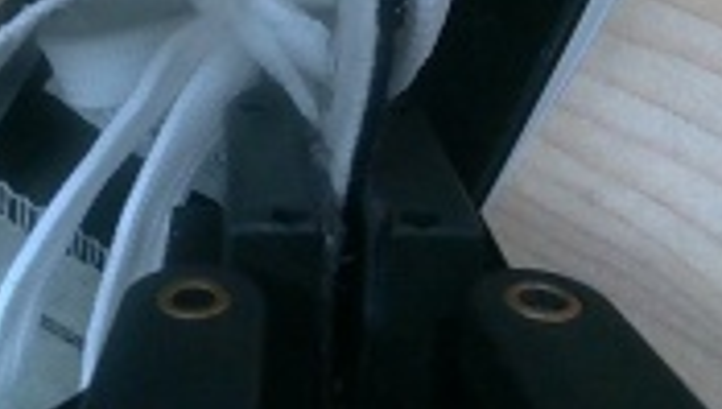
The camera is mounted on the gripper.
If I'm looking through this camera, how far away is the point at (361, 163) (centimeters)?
9.4 cm
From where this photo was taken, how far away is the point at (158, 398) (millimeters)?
62 mm
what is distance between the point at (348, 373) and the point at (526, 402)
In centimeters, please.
2.5 cm
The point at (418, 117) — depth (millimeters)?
107 mm
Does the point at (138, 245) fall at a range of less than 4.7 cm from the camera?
Nope
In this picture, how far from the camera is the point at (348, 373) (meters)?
0.087 m
